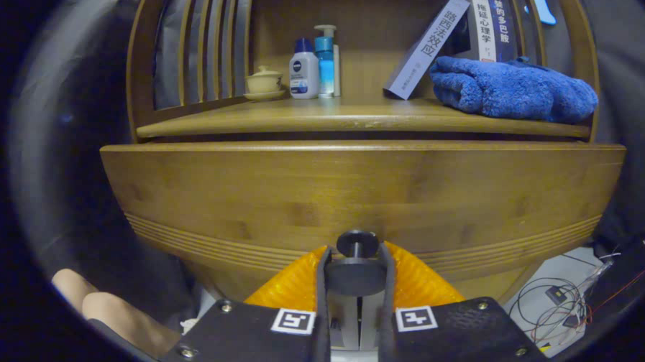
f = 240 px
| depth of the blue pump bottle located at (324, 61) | 16.1 inches |
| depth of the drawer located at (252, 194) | 5.6 inches |
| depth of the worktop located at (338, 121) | 7.0 inches |
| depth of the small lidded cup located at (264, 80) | 16.8 inches |
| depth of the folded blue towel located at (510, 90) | 5.4 inches |
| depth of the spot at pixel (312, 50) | 15.6 inches |
